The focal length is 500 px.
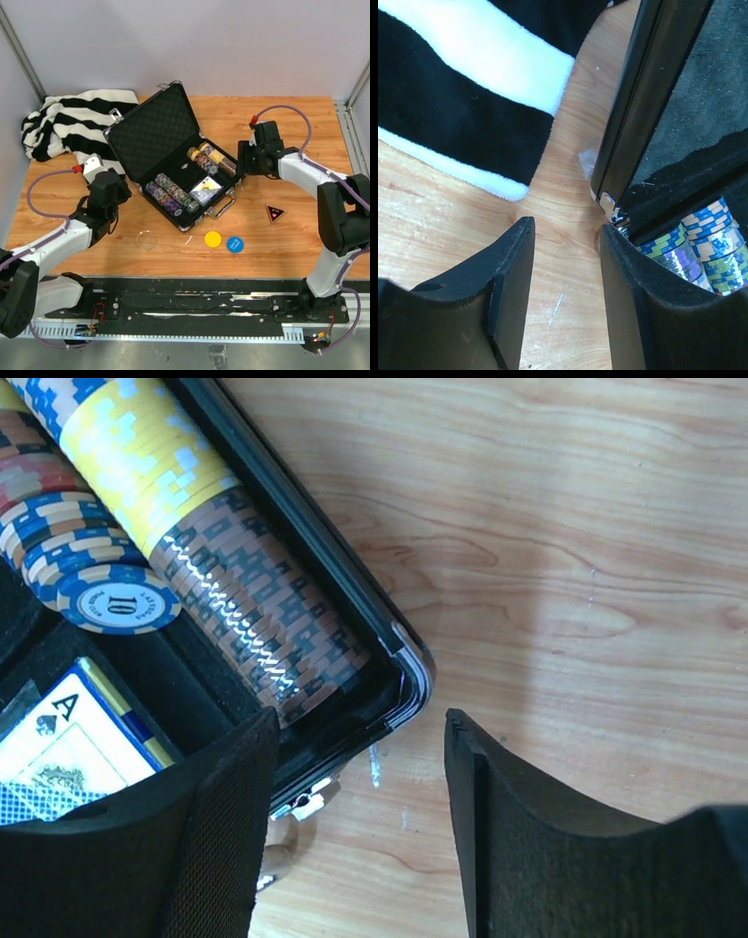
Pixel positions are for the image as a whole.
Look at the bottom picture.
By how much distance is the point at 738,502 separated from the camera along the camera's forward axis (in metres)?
0.156

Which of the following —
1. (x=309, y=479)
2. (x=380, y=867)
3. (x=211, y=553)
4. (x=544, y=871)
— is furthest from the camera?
(x=380, y=867)

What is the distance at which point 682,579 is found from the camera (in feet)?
0.537

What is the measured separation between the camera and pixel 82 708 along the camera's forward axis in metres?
0.189

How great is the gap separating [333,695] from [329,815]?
7.9cm

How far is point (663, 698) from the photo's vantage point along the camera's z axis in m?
0.173

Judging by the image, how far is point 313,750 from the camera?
160mm

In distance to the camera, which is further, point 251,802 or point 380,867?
point 380,867

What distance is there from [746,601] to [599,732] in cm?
6.4

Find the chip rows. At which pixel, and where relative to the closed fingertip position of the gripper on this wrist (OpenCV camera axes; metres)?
[232,600], offset (-0.038, -0.036, -0.002)

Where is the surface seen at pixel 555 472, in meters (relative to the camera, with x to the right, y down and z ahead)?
(0.061, -0.062, 0.165)

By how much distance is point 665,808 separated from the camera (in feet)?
0.594

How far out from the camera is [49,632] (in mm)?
210

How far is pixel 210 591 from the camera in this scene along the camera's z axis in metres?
0.148

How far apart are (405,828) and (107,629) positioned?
139 mm

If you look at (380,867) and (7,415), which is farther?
(380,867)

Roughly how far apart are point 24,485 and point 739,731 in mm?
249

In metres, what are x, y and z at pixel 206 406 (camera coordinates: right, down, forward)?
(-0.049, -0.074, 0.147)
